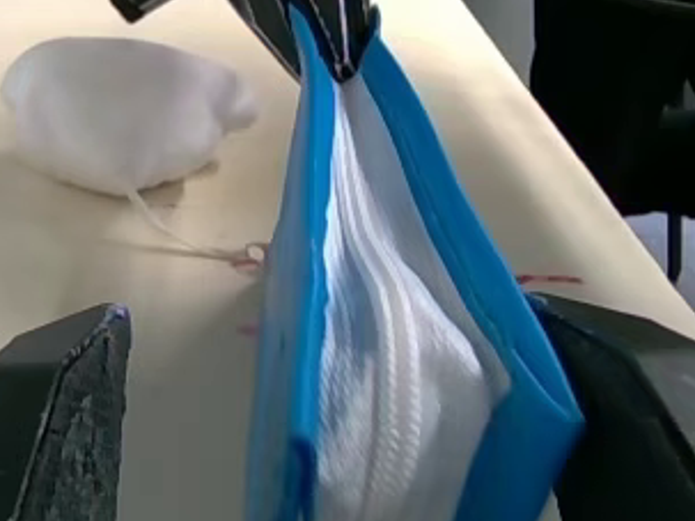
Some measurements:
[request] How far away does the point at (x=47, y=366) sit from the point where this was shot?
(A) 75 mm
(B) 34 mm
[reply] A
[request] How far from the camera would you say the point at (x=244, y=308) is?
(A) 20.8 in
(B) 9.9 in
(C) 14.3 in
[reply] B
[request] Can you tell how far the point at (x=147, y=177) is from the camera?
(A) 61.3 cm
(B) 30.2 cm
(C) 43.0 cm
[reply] B
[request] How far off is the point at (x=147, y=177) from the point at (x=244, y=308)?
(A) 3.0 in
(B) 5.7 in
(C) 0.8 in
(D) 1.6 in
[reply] A
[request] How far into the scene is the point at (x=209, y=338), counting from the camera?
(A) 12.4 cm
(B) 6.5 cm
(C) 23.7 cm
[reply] C
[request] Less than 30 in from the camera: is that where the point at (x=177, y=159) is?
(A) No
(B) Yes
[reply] B
